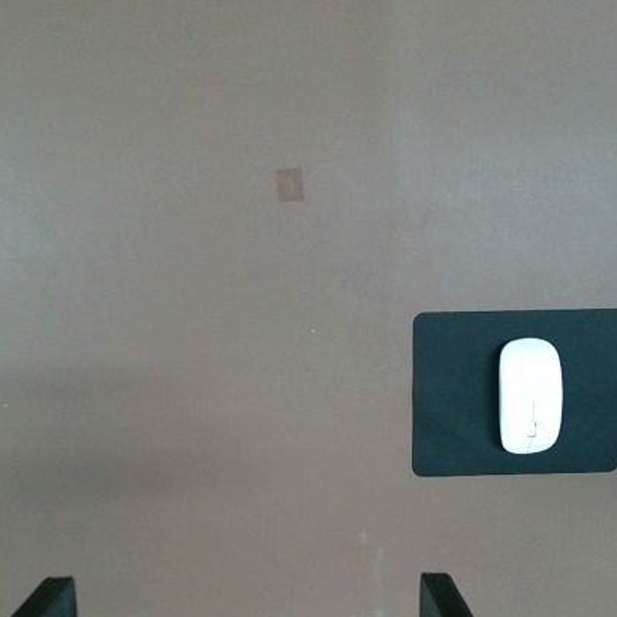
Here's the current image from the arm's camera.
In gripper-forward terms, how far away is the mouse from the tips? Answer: 38.1 cm.
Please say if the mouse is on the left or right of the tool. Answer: Right.
